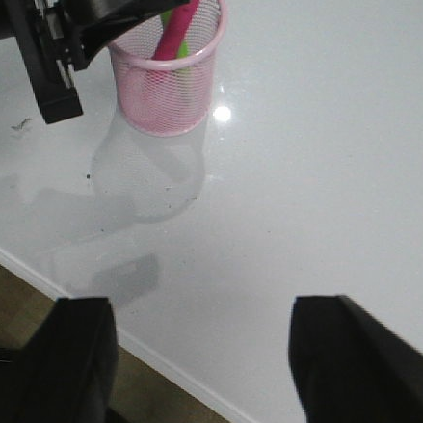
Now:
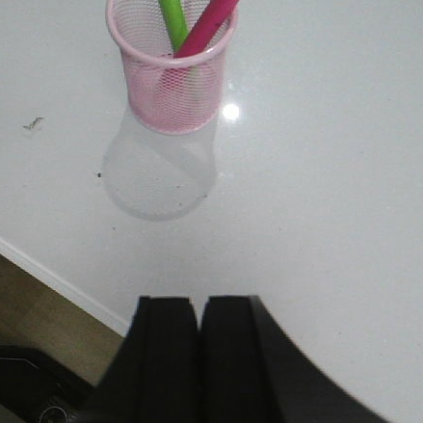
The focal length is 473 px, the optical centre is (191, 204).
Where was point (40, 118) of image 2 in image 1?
[29, 119]
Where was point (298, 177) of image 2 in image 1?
[287, 180]
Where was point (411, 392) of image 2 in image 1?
hidden
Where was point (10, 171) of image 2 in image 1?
out of view
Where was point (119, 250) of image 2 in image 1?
[108, 251]
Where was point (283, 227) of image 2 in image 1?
[272, 230]
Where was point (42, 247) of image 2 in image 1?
[30, 248]
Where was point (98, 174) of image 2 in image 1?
[87, 176]
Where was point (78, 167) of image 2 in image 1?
[67, 168]
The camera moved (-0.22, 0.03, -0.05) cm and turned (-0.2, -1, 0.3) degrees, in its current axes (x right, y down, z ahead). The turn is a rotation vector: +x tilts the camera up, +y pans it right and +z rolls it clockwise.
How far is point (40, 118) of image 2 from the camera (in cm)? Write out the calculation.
In image 1: (29, 119)
Lens distortion: small
With the camera's turn undone = (29, 119) rotated by (0.2, 1, -0.3) degrees = (38, 119)
Parallax in x = 38 - 40 = -2 px, too small to triangulate
Depth ~ 40.7 cm
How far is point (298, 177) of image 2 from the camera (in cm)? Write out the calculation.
In image 1: (287, 180)
Lens distortion: small
With the camera's turn undone = (287, 180) rotated by (0.2, 1, -0.3) degrees = (296, 178)
Parallax in x = 296 - 298 = -2 px, too small to triangulate
Depth ~ 39.0 cm
